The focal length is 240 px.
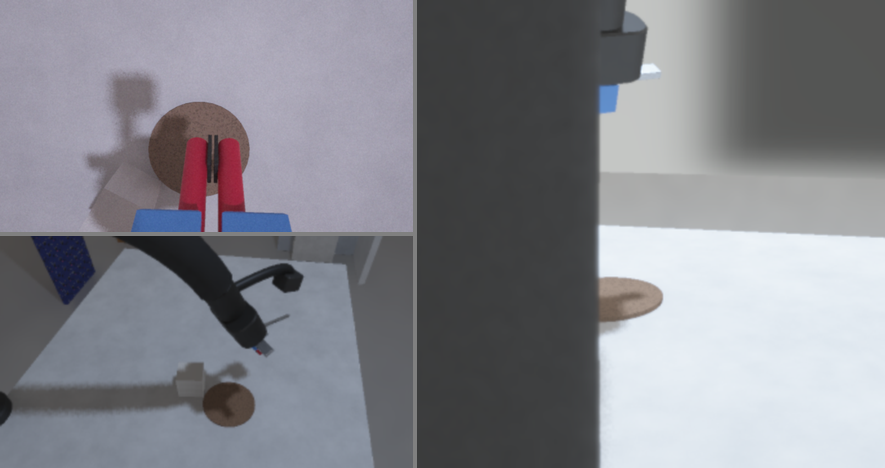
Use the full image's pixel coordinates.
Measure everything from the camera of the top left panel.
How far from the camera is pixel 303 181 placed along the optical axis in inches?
9.66

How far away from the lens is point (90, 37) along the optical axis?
20.8 cm

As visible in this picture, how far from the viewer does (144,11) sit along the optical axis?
20.4 cm

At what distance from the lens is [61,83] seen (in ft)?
0.712

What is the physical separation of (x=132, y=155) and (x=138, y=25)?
119mm

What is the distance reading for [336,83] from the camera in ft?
0.729

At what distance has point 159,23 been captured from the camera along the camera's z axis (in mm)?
207

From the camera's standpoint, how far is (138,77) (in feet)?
0.713

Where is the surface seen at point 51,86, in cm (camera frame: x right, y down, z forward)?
(-13.8, -2.6, 21.7)

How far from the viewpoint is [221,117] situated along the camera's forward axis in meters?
0.223

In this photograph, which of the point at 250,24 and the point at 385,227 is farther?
the point at 385,227

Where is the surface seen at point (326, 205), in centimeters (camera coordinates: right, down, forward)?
(12.4, 9.3, 25.3)

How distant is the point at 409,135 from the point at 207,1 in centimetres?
23.0

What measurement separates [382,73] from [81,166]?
0.295 m

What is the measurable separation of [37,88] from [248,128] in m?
0.194

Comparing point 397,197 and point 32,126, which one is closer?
point 32,126

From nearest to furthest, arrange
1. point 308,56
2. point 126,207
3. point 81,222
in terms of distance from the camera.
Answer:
point 126,207, point 308,56, point 81,222
